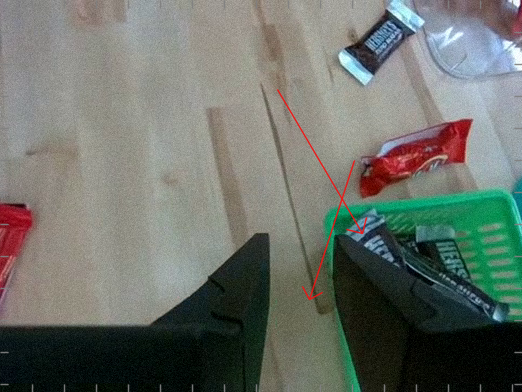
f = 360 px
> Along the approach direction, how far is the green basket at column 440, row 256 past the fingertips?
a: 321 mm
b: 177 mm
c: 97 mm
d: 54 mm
c
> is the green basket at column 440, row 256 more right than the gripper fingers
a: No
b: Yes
b
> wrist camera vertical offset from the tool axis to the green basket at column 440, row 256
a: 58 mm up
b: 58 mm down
b
